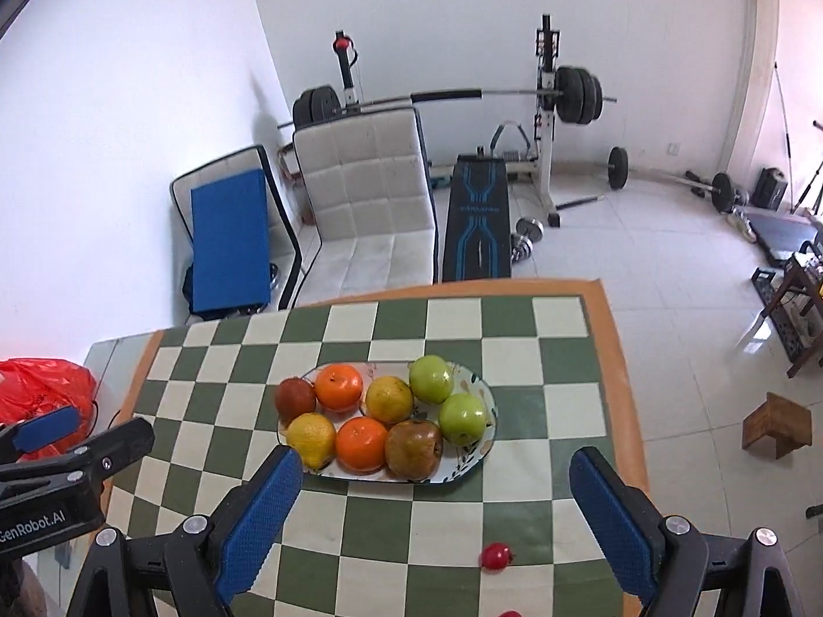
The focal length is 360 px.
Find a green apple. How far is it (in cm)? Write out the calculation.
Pixel: (460, 418)
Edge pixels: (460, 445), (464, 392)
Size in the image = √((464 - 460)² + (445 - 392)²) = 53 px
Real size ≈ 5.7 cm
Distance = focal length · real size / size in the image = 360 · 5.7 / 53 = 38.7 cm
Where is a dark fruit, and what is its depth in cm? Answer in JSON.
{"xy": [293, 397], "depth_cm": 39.9}
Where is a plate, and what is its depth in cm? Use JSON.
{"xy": [458, 460], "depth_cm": 38.9}
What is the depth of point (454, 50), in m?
1.39
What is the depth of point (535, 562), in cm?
32.4
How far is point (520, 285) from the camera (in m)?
0.54
